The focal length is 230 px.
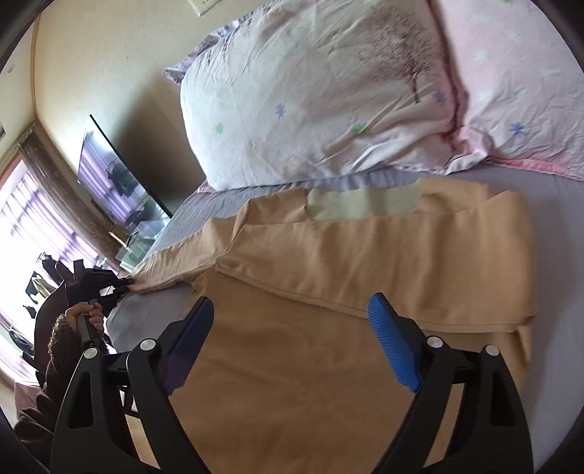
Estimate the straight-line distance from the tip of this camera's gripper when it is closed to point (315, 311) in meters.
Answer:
0.09

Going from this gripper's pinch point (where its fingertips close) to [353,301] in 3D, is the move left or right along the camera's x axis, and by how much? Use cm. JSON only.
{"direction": "right", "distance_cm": 5.7}

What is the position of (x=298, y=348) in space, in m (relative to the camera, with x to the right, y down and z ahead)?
(0.008, 0.101, 0.187)

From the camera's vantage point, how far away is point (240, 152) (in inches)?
14.10

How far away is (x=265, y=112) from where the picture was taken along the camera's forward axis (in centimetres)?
29.2

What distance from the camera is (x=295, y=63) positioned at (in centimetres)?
22.9

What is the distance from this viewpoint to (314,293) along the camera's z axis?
0.730 feet

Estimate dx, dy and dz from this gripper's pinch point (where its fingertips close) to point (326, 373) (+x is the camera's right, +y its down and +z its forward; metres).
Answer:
(0.029, 0.076, 0.031)

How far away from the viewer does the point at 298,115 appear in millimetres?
277

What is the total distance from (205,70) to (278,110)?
0.19 meters

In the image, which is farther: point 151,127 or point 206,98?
point 151,127

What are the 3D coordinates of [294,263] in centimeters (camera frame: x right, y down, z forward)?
(0.4, 3.0, 26.2)

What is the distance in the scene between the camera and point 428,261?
0.610ft

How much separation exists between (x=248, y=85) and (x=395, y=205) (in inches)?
10.55

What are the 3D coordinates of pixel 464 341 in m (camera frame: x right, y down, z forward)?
(0.136, 0.082, 0.123)

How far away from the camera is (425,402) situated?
0.136ft

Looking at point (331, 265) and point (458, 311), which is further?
point (331, 265)

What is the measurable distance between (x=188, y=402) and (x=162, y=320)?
0.15m

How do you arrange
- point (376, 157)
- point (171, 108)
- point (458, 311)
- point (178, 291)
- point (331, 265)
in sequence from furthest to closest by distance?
point (171, 108) → point (178, 291) → point (376, 157) → point (331, 265) → point (458, 311)

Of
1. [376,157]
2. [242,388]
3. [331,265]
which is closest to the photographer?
[242,388]

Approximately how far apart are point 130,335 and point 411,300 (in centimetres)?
44.0

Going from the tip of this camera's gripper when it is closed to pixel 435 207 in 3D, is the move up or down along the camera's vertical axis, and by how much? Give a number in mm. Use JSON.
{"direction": "up", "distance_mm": 71}

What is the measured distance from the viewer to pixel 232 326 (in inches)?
9.23

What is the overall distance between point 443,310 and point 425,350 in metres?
0.12

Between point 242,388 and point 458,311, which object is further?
point 242,388

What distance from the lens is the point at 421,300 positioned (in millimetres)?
165

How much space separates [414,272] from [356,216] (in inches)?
4.25
